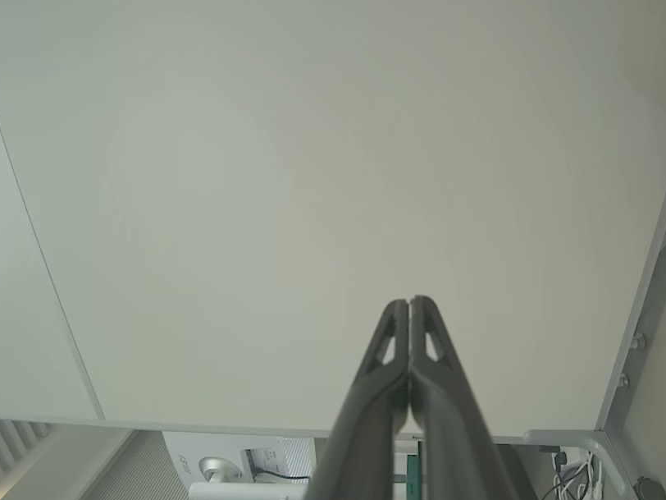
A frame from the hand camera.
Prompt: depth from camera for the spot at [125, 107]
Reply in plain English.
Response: Somewhere near 671 mm.

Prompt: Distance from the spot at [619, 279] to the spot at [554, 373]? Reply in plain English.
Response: Roughly 231 mm.

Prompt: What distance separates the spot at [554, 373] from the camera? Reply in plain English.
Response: Depth: 758 mm.

